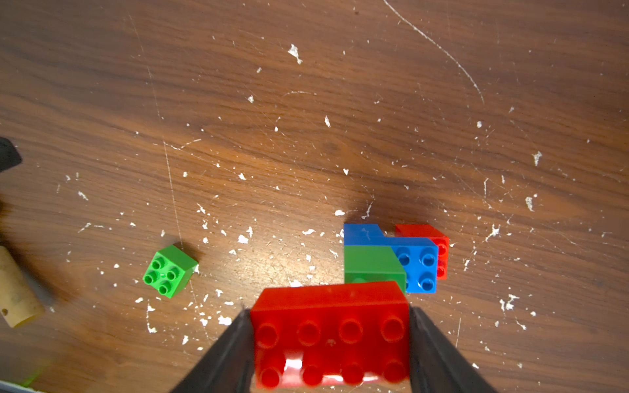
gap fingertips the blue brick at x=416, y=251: 3.2 inches.
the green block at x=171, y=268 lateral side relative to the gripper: Left.
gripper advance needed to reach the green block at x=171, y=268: 3.6 inches.
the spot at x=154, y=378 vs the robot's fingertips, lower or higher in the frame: Lower.
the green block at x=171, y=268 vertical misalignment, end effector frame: 2.3 inches down.
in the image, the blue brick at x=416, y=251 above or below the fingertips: Above.
